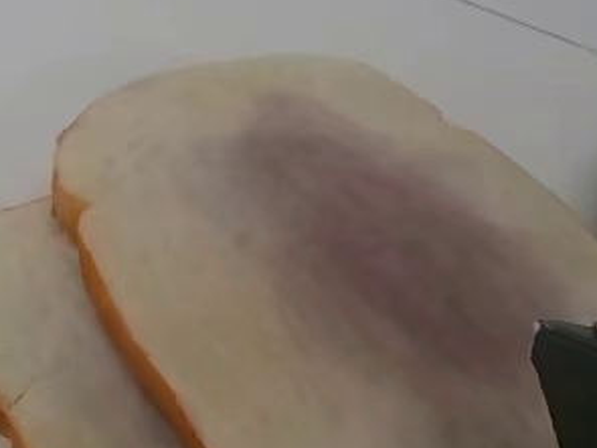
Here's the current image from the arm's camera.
1. Compare the point at 69,442 with the point at 251,280: which one is closer to the camera?
The point at 69,442.
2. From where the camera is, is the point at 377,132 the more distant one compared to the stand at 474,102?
This image doesn't seem to have a stand in it.
3. How distant is the point at 306,65 from the point at 237,343, in cm?
About 8.8 centimeters.
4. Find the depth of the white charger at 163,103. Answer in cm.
I can't answer that: there isn't a white charger in the photo.
5. Check whether the camera can see a slice.
Yes.
